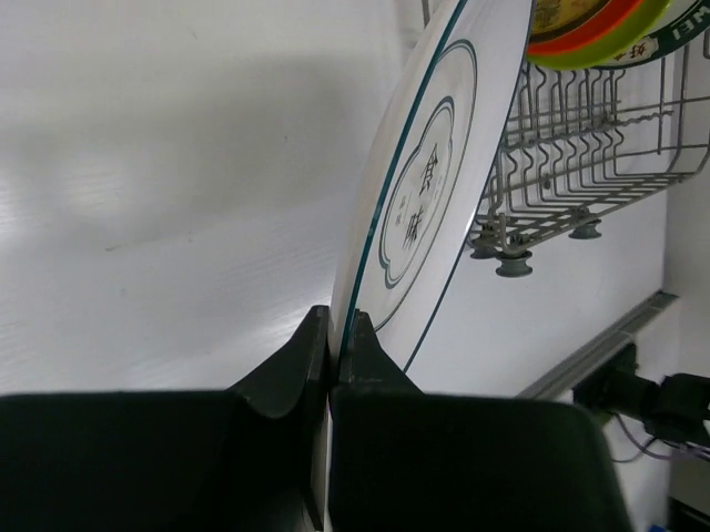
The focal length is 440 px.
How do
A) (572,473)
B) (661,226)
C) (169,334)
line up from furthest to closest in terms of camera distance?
(661,226), (169,334), (572,473)

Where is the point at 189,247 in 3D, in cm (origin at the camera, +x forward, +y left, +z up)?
(27.8, 10.6, 1.4)

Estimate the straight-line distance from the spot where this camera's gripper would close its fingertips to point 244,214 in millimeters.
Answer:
167

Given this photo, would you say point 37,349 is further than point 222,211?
No

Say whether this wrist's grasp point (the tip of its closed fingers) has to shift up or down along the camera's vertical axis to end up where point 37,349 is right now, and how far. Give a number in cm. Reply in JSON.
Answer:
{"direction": "down", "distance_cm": 2.7}

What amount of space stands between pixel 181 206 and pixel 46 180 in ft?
0.231

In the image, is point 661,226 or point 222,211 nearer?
point 222,211

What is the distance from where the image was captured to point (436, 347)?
0.435 m

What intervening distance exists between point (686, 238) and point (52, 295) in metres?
0.932

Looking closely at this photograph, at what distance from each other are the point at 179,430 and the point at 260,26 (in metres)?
0.308

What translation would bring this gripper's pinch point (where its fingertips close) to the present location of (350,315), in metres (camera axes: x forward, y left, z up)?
(-0.035, -0.005, 0.005)

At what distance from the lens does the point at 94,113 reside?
0.779 feet

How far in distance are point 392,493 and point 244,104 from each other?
0.294 m

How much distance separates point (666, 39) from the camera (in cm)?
40.2

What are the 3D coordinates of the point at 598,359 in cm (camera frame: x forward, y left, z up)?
(64.0, -36.0, -13.3)

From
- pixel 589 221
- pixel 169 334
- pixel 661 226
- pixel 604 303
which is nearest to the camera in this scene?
pixel 169 334

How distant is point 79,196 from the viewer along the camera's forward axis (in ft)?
0.785

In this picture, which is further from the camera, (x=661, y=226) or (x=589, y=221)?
(x=661, y=226)

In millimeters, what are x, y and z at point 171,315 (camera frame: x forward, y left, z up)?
(279, 118, -29)

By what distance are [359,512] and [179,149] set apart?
276mm

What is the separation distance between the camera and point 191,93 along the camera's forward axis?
26.5 cm

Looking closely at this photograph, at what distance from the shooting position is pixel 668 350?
32.19 inches

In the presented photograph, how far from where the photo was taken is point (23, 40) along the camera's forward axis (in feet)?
0.708

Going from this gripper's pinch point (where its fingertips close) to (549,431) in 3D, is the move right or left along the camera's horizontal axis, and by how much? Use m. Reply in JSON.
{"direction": "right", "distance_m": 0.020}

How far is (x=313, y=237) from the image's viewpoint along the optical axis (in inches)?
12.72

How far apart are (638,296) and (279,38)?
0.700 metres

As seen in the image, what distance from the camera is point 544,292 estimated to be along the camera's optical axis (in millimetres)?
538
